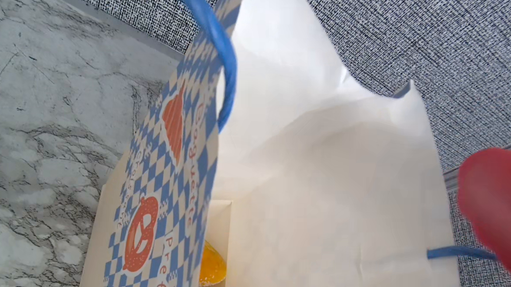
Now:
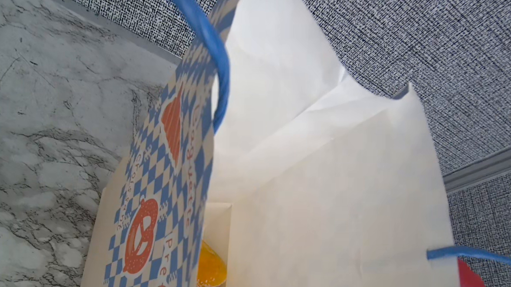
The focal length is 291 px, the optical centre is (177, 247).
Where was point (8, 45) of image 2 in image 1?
[7, 40]
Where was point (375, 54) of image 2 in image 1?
[377, 50]
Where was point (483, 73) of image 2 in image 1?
[487, 69]
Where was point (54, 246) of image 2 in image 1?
[54, 243]
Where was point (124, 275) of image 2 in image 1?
[124, 273]
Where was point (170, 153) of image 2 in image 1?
[171, 151]
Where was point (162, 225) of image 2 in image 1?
[163, 223]
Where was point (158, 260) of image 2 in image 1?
[158, 258]
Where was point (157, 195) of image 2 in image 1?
[157, 193]
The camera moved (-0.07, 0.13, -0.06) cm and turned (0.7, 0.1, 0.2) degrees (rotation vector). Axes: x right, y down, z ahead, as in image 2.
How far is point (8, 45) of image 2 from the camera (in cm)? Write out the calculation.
Same point in image 1: (7, 40)
Lens distortion: small, but non-square pixels can throw off triangulation
Depth ≈ 35.3 cm
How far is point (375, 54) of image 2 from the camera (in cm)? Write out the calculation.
Same point in image 1: (377, 50)
Lens distortion: small, but non-square pixels can throw off triangulation
Depth ≈ 49.7 cm
